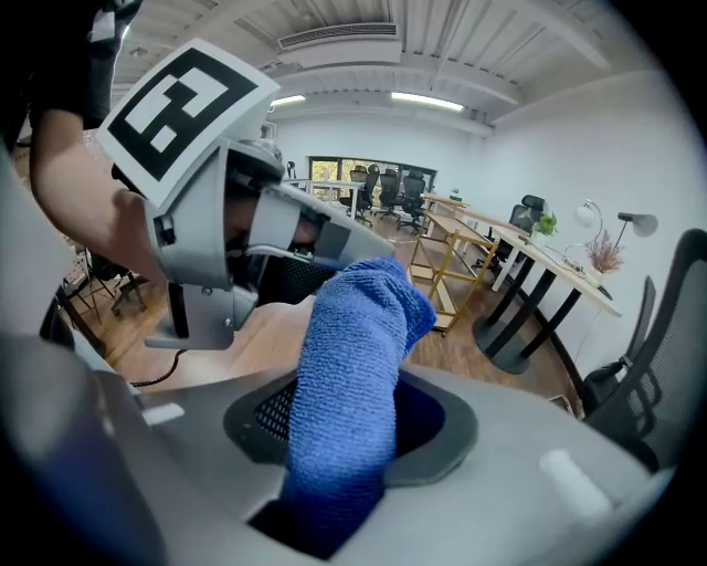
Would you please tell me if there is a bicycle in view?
No, there is no bicycle in view.

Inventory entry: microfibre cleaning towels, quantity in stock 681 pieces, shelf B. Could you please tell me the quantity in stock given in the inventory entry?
The entry lists 681 pieces in stock.

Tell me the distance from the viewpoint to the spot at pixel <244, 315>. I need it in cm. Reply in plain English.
I'd estimate 9.2 centimeters.

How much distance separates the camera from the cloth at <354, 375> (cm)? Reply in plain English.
Roughly 5.6 centimeters from the viewpoint.

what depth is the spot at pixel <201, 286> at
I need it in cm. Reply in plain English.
The depth is 7.0 centimeters.

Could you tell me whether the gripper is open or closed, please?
Closed on a blue cloth

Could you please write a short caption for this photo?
A hand-held device with a square black-and-white marker is used in a bright office with desks and chairs.

